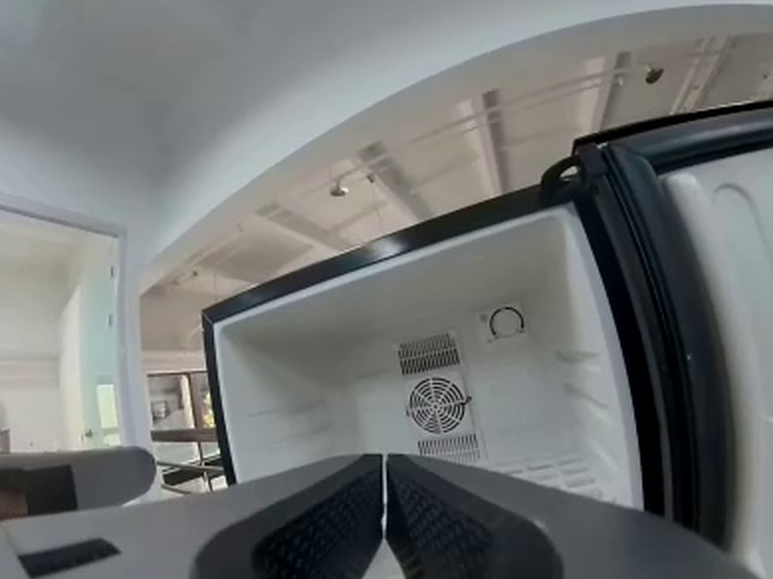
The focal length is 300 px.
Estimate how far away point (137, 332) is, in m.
1.628
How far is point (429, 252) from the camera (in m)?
0.229
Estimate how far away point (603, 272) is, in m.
0.175
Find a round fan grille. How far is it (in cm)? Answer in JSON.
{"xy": [437, 403], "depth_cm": 40.7}
